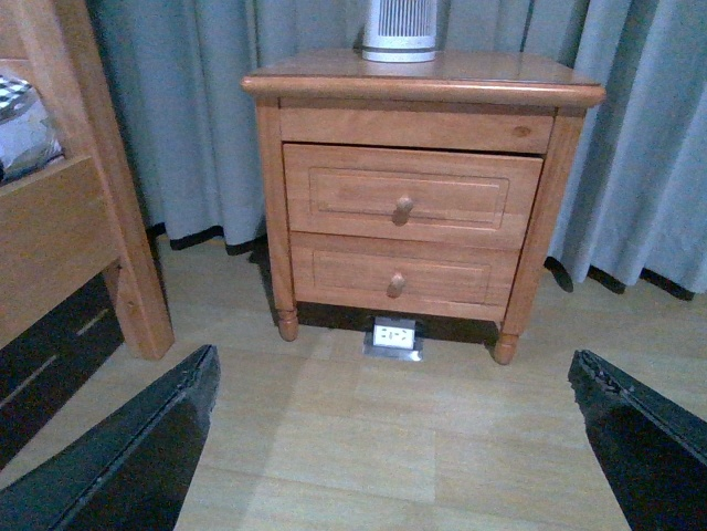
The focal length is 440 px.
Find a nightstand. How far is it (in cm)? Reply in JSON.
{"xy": [413, 177], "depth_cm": 63.9}
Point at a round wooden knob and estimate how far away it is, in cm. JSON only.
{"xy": [403, 207], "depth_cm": 66.2}
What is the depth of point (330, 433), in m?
0.696
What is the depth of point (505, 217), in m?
0.648
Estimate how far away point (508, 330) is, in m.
0.760
